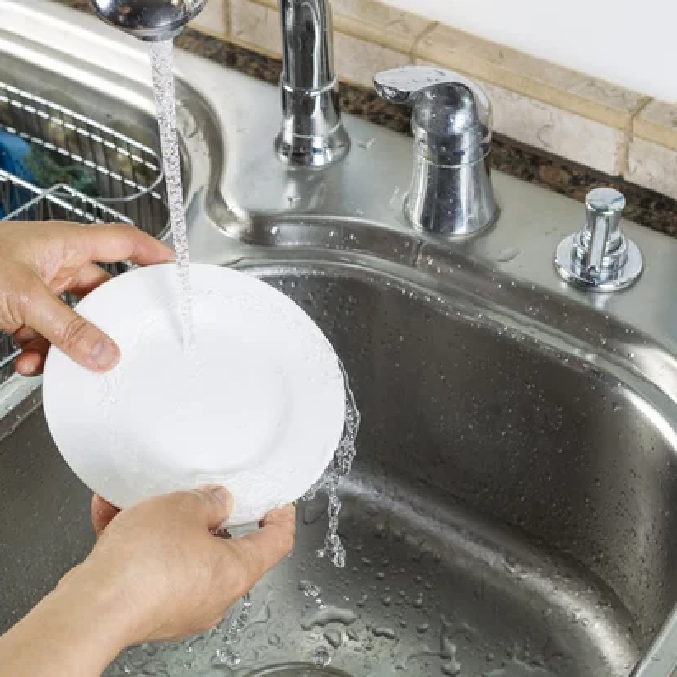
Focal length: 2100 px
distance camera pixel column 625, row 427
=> approximately 119.9 centimetres
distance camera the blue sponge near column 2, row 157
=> approximately 146.3 centimetres
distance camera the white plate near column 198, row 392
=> approximately 118.9 centimetres
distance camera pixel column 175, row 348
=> approximately 120.3 centimetres
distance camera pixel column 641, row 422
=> approximately 118.6 centimetres
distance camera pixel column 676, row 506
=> approximately 118.1 centimetres
